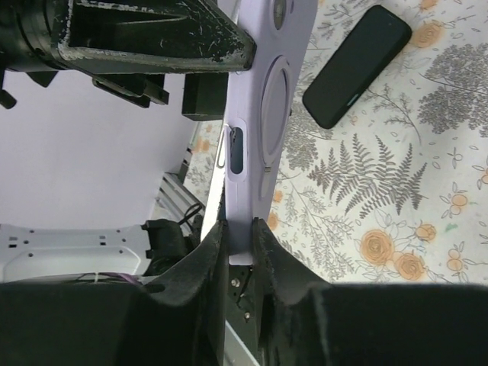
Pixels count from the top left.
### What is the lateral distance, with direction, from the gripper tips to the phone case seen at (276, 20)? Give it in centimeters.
Just about 1.6 cm to the right.

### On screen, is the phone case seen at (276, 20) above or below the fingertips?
The phone case seen at (276, 20) appears above the fingertips in the picture.

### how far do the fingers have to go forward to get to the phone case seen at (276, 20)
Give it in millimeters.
Roughly 72 mm.

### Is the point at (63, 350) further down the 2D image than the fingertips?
Yes.

